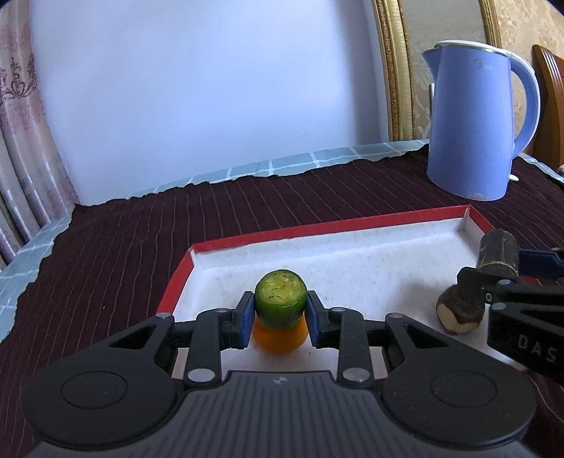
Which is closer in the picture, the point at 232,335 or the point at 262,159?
the point at 232,335

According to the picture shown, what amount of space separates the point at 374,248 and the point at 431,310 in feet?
0.309

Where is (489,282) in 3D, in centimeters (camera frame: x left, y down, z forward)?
(-12.6, 2.9, 12.0)

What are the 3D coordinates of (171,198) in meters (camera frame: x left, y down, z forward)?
(0.210, -0.070, 0.481)

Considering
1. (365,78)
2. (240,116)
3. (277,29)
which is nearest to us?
(277,29)

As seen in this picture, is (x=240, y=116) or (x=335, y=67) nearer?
(x=335, y=67)

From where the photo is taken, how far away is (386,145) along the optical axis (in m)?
0.545

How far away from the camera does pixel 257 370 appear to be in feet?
0.591

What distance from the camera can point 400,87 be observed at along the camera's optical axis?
545 mm

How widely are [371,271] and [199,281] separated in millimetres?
173

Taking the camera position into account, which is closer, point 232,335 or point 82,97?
point 232,335

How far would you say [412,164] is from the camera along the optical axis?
0.427 meters

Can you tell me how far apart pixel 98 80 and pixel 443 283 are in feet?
3.496

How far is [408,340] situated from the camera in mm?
73

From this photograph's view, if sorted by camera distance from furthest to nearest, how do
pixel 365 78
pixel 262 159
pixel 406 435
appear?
pixel 262 159, pixel 365 78, pixel 406 435

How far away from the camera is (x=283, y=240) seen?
26.4 centimetres

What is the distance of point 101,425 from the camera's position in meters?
0.035

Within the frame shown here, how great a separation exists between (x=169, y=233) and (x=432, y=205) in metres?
0.380

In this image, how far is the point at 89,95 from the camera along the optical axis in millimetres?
666

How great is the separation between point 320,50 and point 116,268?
28.37 inches

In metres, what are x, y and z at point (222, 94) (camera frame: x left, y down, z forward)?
(0.169, -0.414, 0.695)

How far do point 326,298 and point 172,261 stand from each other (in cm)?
20.0

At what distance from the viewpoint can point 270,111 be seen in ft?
2.366
